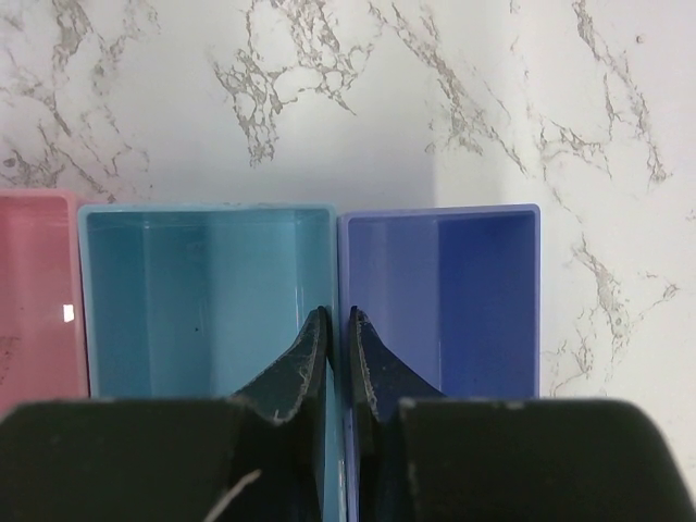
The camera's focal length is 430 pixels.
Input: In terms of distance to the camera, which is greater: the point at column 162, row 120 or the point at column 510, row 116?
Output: the point at column 510, row 116
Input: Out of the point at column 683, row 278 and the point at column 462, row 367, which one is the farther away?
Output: the point at column 683, row 278
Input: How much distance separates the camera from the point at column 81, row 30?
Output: 17.9 centimeters
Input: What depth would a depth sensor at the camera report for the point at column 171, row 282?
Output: 18.7 centimeters
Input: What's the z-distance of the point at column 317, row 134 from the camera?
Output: 20.5 centimeters
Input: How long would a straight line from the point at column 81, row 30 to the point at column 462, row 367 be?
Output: 22.6 centimeters
